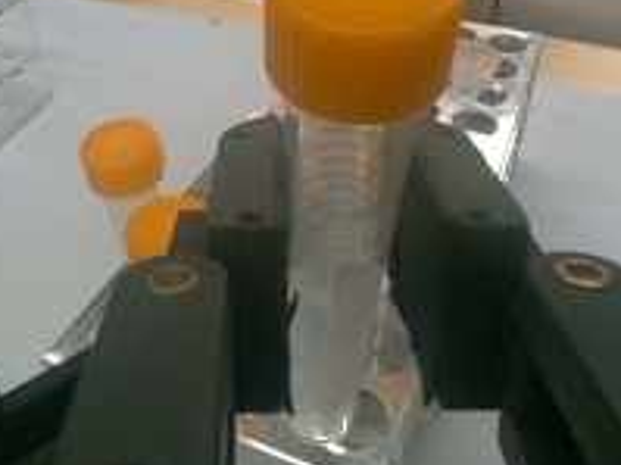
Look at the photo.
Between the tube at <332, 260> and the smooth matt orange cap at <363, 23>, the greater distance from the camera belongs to the tube.
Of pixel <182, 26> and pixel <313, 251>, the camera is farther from pixel <182, 26>.
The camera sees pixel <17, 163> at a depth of 37 cm.
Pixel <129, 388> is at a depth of 6 cm.
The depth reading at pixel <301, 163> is 8 cm.
